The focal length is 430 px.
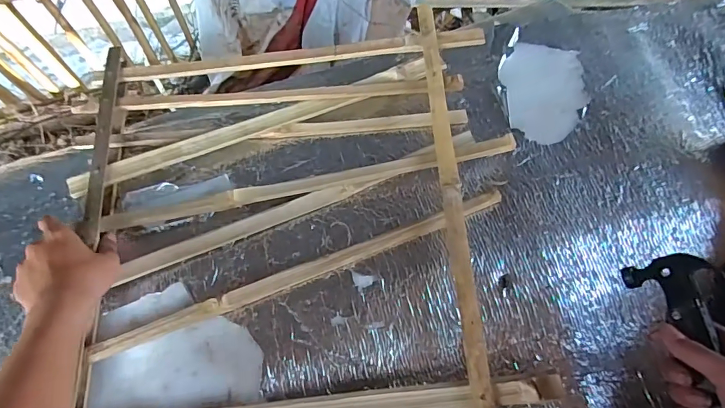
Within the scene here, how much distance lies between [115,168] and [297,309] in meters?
0.283

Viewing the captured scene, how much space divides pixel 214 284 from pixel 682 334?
1.457 feet

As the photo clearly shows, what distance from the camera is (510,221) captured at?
1.667ft

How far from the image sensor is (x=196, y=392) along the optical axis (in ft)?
1.395

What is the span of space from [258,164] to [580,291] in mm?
394

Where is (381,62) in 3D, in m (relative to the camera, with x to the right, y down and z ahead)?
(0.025, -0.199, 0.628)

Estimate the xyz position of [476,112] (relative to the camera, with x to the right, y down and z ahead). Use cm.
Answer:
(14.4, -11.6, 57.3)

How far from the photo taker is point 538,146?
54.9cm

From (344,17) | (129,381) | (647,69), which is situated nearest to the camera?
(129,381)

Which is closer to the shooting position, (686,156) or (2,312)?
(2,312)

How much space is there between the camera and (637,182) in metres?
0.525

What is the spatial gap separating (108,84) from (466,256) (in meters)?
0.502

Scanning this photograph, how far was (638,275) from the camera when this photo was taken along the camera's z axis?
17.01 inches

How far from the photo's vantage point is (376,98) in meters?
0.587

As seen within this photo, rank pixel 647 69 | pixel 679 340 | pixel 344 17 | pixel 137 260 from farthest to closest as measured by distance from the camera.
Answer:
1. pixel 344 17
2. pixel 647 69
3. pixel 137 260
4. pixel 679 340

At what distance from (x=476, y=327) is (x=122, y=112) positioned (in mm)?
509

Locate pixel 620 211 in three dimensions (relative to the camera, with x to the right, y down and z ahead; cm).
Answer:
(29.0, 1.0, 51.3)

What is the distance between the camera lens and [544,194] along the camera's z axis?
0.522 m

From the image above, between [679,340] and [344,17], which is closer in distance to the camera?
[679,340]

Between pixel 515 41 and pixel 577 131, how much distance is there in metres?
0.154

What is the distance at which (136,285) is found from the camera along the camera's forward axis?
1.540 ft

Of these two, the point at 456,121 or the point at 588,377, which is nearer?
the point at 588,377

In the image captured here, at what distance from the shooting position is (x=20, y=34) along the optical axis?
45.93 inches
